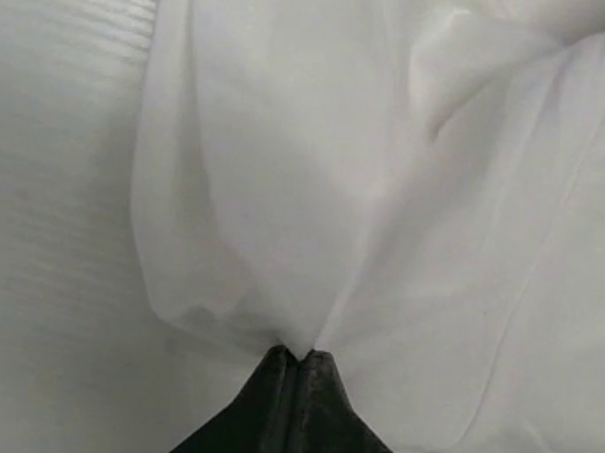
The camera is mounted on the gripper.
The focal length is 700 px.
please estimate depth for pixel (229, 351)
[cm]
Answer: 21.7 cm
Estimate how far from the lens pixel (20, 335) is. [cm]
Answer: 20.8 cm
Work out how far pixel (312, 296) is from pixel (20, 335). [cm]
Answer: 8.8 cm
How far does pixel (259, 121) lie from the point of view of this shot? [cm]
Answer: 19.9 cm
